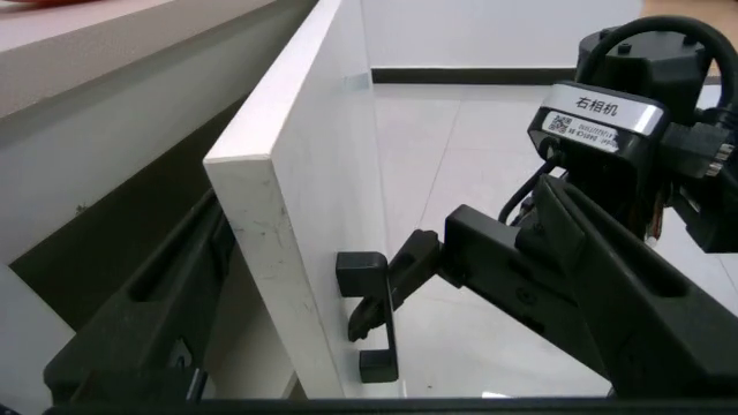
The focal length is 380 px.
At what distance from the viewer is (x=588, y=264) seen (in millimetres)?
97
